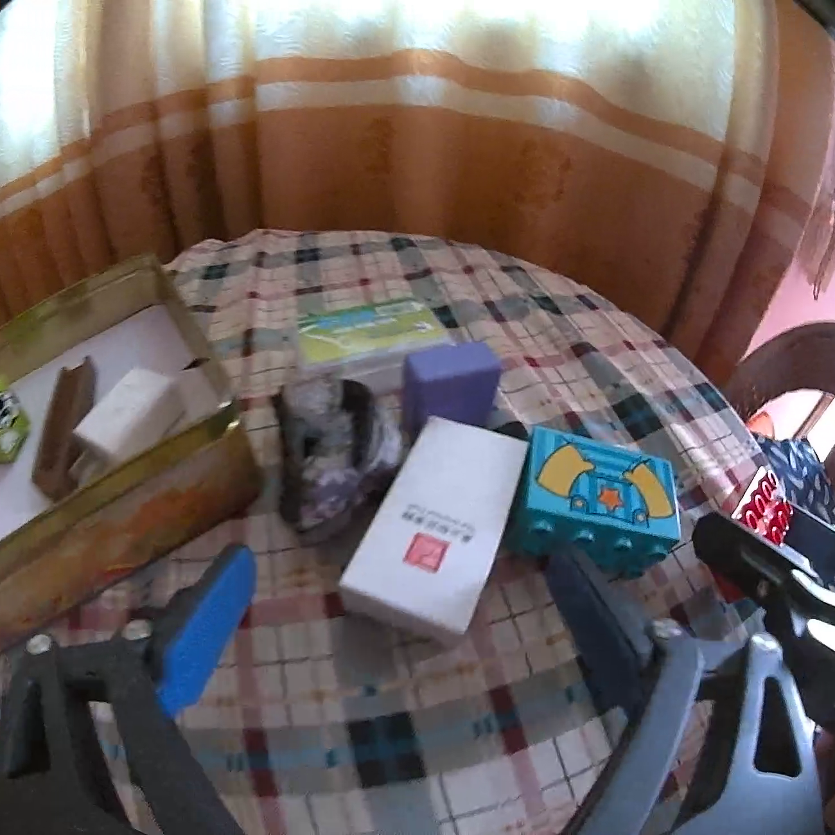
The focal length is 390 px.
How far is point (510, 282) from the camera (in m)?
0.264
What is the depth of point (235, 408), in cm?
12.3
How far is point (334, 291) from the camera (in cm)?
26.3
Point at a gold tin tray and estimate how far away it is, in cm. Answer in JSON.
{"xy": [200, 476], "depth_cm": 12.5}
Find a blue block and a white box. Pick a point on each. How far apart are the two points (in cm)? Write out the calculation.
Blue block: pixel (606, 500), depth ≈ 12.4 cm
White box: pixel (417, 572), depth ≈ 11.2 cm
Offset in the image plane ≈ 7.0 cm
Depth offset = 12.4 − 11.2 = 1.2 cm
Total distance = √(offset in the image plane² + depth offset²) = √(7.0² + 1.2²) = 7.1 cm
